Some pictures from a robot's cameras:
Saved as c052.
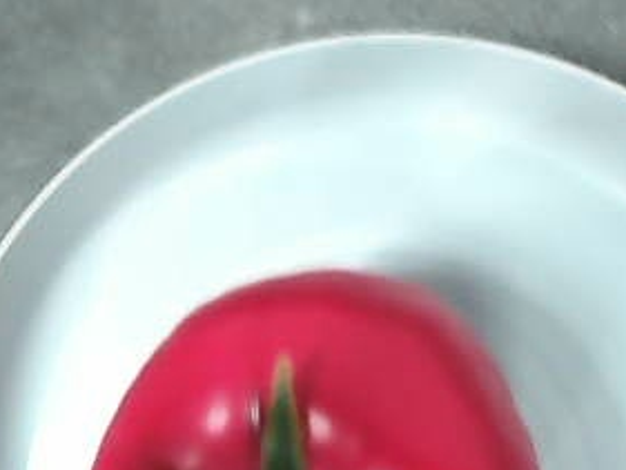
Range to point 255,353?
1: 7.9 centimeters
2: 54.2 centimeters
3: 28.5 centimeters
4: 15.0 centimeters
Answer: 4: 15.0 centimeters
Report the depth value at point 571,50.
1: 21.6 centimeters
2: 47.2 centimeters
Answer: 1: 21.6 centimeters
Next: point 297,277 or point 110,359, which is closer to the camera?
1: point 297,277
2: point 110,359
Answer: 1: point 297,277
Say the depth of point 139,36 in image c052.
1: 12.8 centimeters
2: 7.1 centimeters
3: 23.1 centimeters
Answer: 3: 23.1 centimeters
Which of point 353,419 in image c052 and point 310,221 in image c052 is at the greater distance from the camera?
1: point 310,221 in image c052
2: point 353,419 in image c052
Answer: 1: point 310,221 in image c052
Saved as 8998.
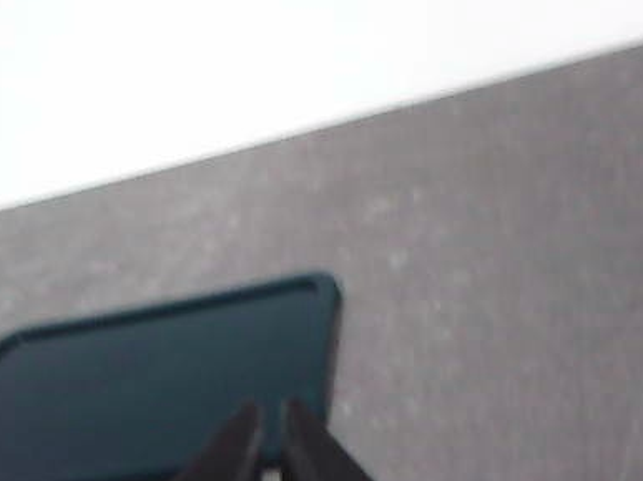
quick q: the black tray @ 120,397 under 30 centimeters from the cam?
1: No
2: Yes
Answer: 1: No
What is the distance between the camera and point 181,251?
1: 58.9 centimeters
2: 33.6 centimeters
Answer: 1: 58.9 centimeters
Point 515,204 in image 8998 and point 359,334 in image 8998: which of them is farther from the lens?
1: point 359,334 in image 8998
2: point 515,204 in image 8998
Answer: 2: point 515,204 in image 8998
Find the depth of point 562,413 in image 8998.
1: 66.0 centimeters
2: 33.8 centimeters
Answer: 2: 33.8 centimeters
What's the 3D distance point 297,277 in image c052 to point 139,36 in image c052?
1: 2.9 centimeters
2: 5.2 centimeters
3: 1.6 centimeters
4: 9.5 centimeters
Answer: 4: 9.5 centimeters
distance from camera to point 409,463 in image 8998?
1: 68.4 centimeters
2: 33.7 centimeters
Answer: 2: 33.7 centimeters
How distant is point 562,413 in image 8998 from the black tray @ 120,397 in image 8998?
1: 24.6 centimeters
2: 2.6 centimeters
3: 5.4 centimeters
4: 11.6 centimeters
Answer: 1: 24.6 centimeters
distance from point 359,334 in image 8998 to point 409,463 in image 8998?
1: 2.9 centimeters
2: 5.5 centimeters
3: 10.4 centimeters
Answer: 3: 10.4 centimeters
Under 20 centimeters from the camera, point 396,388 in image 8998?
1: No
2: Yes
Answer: 1: No
